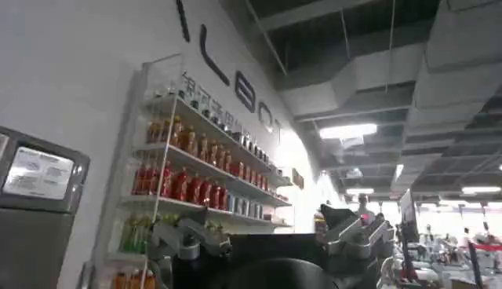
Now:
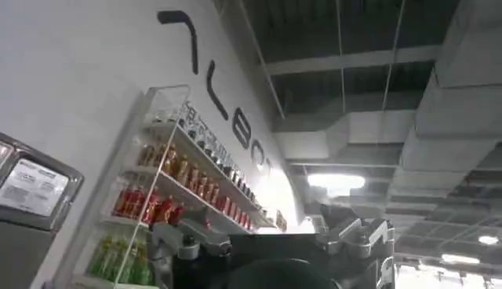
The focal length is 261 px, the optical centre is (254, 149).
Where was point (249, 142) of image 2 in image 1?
[255, 105]
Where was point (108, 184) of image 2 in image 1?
[122, 166]
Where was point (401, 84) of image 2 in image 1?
[408, 16]
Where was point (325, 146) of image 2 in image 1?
[333, 97]
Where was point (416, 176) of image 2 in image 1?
[431, 113]
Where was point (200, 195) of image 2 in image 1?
[213, 163]
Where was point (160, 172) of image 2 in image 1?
[169, 146]
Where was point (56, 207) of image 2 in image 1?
[67, 190]
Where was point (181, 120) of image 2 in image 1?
[181, 92]
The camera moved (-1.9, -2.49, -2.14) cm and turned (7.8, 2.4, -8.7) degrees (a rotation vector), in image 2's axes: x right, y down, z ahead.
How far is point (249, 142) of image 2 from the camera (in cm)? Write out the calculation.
Match in image 1: (255, 105)
Lens distortion: small
Without the rotation = (255, 105) rotated by (-7.8, -2.4, 8.7) degrees = (248, 141)
Parallax in x = 248 - 249 = -1 px, too small to triangulate
Depth by eye ≈ 399.6 cm
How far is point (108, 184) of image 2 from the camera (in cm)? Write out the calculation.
Match in image 1: (122, 166)
Lens distortion: small
Without the rotation = (122, 166) rotated by (-7.8, -2.4, 8.7) degrees = (102, 181)
Parallax in x = 102 - 108 = -6 px, too small to triangulate
Depth by eye ≈ 164.0 cm
